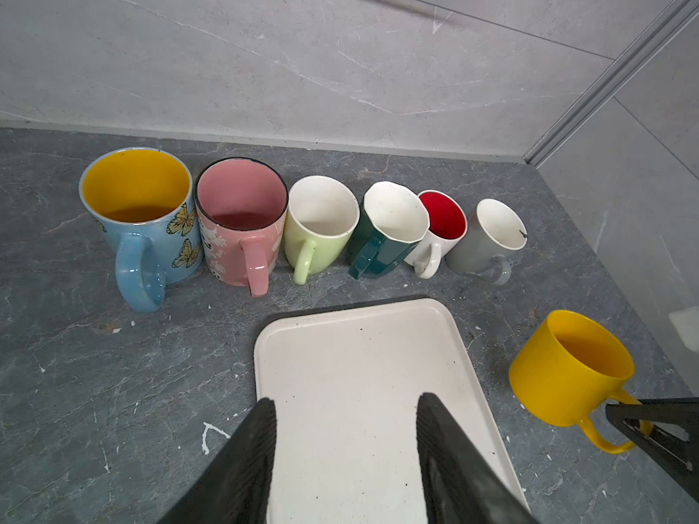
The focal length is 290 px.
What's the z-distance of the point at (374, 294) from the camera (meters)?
Around 0.414 meters
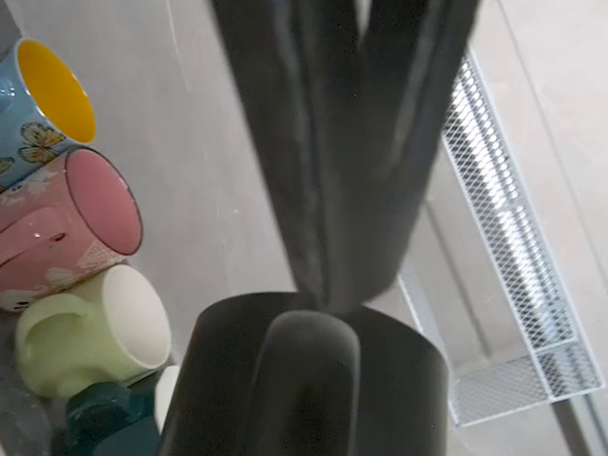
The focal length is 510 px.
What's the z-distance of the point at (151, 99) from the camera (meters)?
Around 0.618 meters
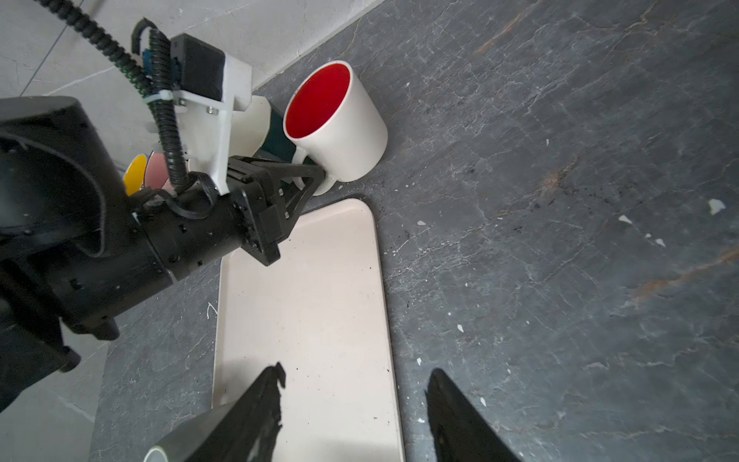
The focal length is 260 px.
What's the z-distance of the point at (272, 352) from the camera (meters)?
Around 0.339 meters
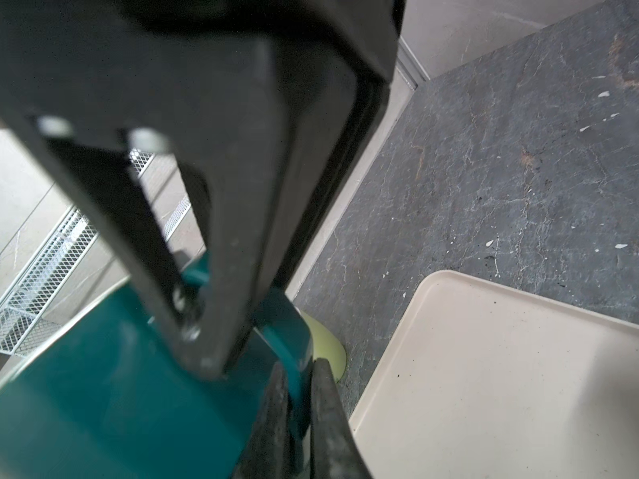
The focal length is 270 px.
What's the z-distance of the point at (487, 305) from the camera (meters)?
Around 0.306 meters
